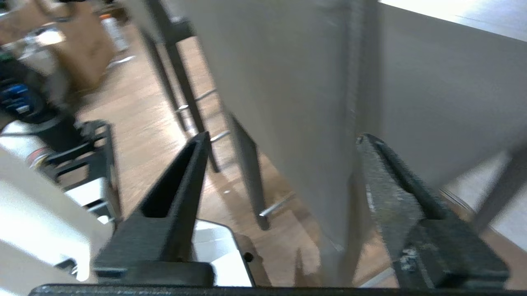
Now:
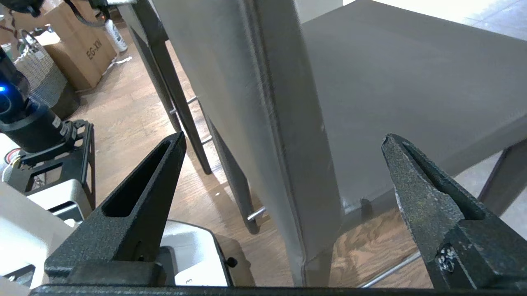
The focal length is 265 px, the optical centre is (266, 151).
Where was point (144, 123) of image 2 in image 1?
[149, 123]
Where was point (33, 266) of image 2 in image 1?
[72, 261]
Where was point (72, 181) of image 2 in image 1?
[100, 180]
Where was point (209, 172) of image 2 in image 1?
[217, 171]
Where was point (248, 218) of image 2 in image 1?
[261, 214]
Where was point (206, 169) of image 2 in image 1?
[216, 168]
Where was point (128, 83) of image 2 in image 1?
[129, 83]
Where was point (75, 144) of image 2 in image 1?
[95, 144]
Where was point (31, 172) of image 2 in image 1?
[57, 171]
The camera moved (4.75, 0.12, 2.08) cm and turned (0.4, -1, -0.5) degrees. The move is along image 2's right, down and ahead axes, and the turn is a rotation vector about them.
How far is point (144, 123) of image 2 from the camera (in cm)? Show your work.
Match in image 1: (149, 123)
Lens distortion: small
Corrected for the turn = (149, 123) rotated by (-0.4, 1, 0.5) degrees = (155, 124)
Shift in x = 155 - 144 = 11 px
Pixels from centre = 155 - 266 = -111 px
Depth = (focal length * move right - pixels from centre * move ahead) / shift = (265 * 4.75 - (-111) * 2.08) / 11 = (1258.75 - (-230.88)) / 11 = 1489.63 / 11 = 135.4 cm
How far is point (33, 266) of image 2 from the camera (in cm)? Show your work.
Match in image 1: (72, 261)
Lens distortion: small
Corrected for the turn = (72, 261) rotated by (-0.4, 1, 0.5) degrees = (78, 260)
Shift in x = 78 - 33 = 45 px
Pixels from centre = 78 - 266 = -188 px
Depth = (focal length * move right - pixels from centre * move ahead) / shift = (265 * 4.75 - (-188) * 2.08) / 45 = (1258.75 - (-391.04)) / 45 = 1649.79 / 45 = 36.7 cm
